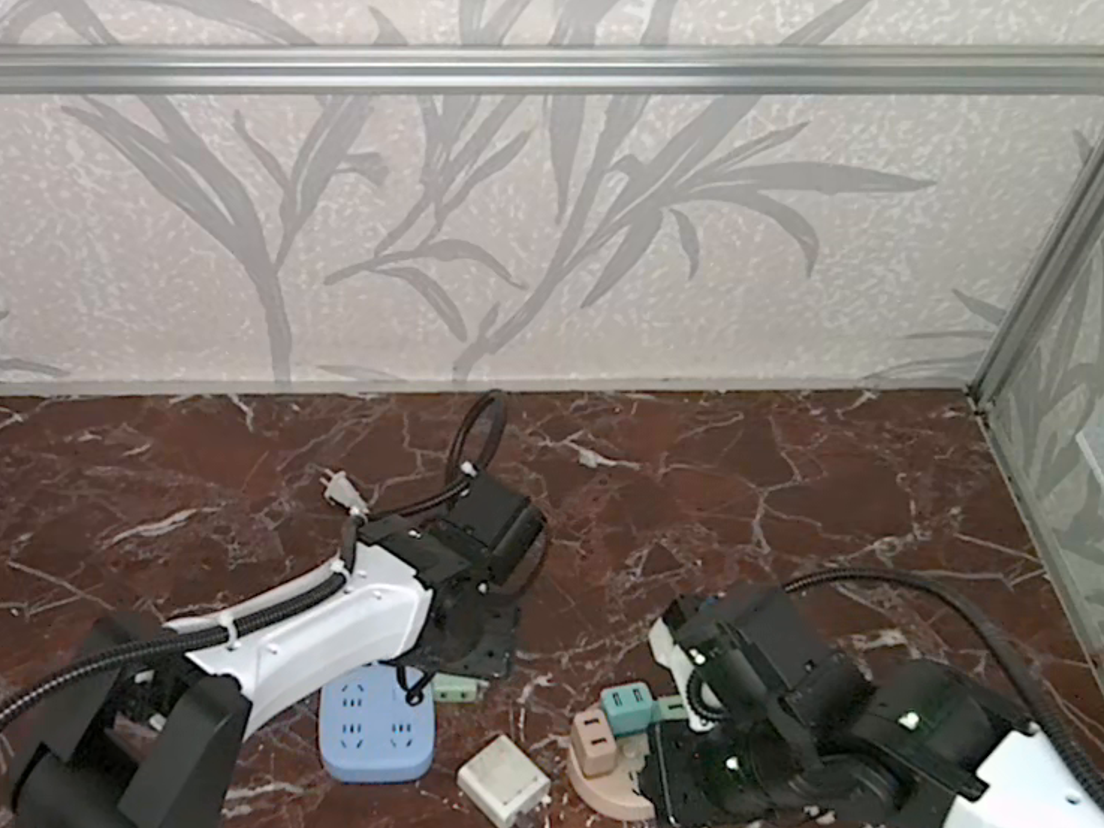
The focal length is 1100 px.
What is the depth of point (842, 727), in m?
0.548
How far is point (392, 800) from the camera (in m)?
0.936
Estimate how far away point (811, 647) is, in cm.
59.5
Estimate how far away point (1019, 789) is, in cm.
50.3
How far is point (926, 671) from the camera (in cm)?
55.8
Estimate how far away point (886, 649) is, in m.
1.027
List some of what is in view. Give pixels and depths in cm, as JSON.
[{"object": "white plug adapter", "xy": [501, 777], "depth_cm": 91.5}]
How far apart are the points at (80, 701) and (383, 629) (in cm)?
19.0
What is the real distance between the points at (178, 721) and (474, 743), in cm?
49.1
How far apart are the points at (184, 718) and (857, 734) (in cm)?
32.5
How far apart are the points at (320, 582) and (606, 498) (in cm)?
57.5
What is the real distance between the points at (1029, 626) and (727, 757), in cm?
56.3
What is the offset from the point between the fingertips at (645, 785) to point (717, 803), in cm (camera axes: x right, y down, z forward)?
2.3, -1.7, -10.3
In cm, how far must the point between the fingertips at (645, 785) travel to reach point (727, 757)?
13.5
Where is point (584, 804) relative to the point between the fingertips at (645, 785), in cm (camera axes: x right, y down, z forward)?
-2.2, 5.5, 14.5
